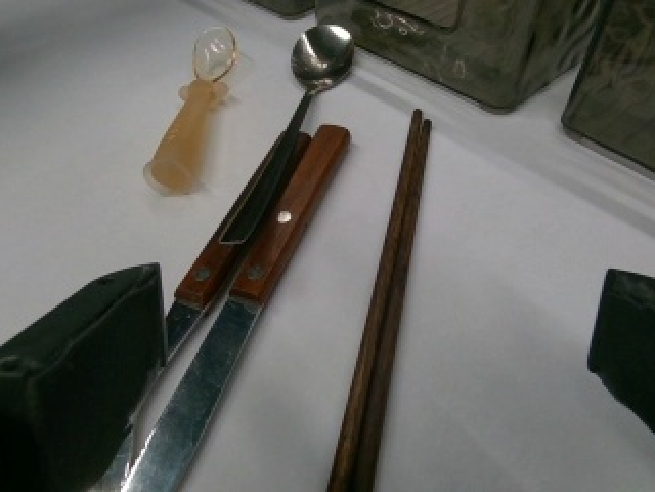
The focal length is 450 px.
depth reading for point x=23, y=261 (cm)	18.4
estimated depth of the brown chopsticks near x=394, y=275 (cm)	16.0
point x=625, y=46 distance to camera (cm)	16.6
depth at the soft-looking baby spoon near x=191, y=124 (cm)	21.7
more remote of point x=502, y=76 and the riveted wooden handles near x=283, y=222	point x=502, y=76
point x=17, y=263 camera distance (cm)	18.3
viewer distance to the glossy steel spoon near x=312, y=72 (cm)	24.5
